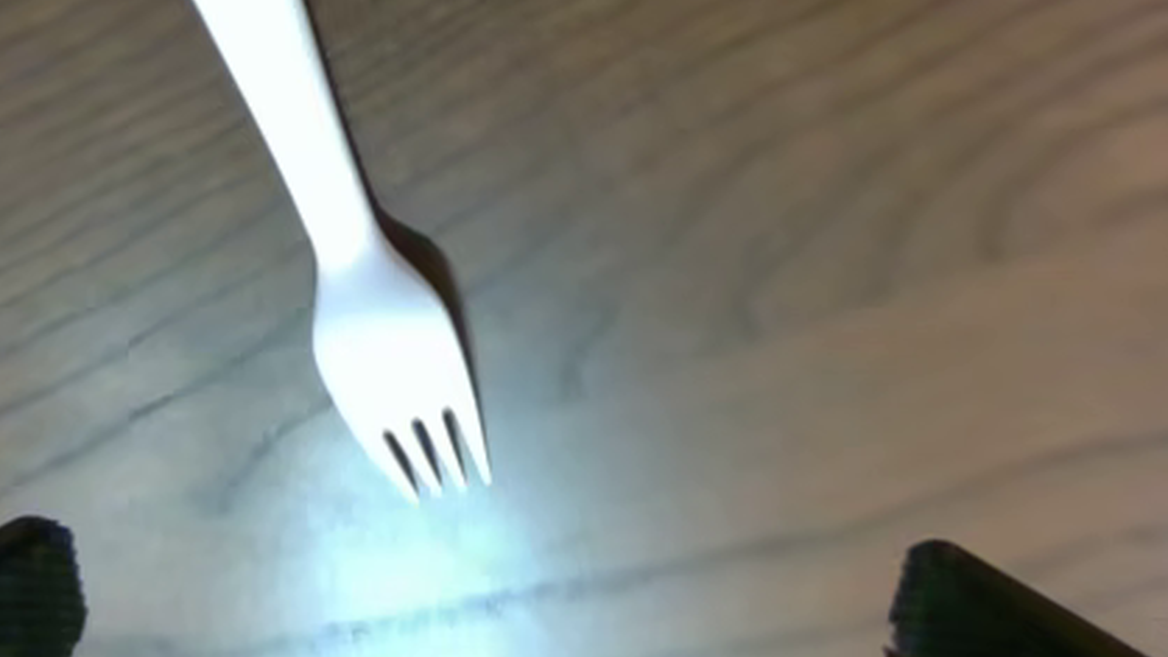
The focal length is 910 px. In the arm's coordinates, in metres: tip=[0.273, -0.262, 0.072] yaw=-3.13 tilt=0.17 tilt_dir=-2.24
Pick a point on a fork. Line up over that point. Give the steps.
Fork: pixel (389, 356)
Going straight down, the gripper lands at: (434, 332)
Offset right in the image ≈ -0.008 m
Offset up in the image ≈ -0.005 m
Image right, in the arm's axes = (cos(yaw), sin(yaw)) = (cos(-3.13), sin(-3.13)) = (-1.000, -0.012)
Image up, in the arm's axes = (-sin(yaw), cos(yaw)) = (0.012, -1.000)
Move = offset right × image right + offset up × image up = -0.008 × (-1.000, -0.012) + (-0.005) × (0.012, -1.000) = (0.008, 0.005) m
Goal = tip + move = (0.273, -0.262) + (0.008, 0.005) = (0.281, -0.257) m
Length of the move = √(0.008² + 0.005²) = 0.009 m
Already lined up (within 0.02 m)? 0.009 < 0.02, so yes
